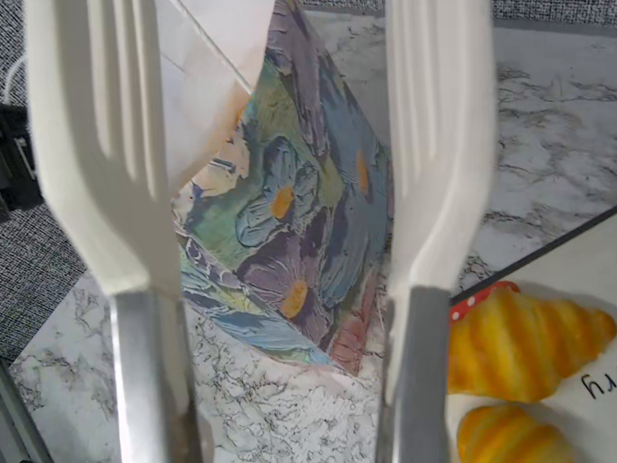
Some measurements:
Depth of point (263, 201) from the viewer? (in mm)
Estimated at 233 mm.
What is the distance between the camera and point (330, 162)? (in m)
About 0.295 m from the camera.
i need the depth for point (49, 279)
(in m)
The camera is 0.671 m from point (49, 279).
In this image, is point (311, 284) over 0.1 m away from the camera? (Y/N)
Y
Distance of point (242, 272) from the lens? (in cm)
Looks like 24.0 cm.
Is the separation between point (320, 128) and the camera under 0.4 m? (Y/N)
Y
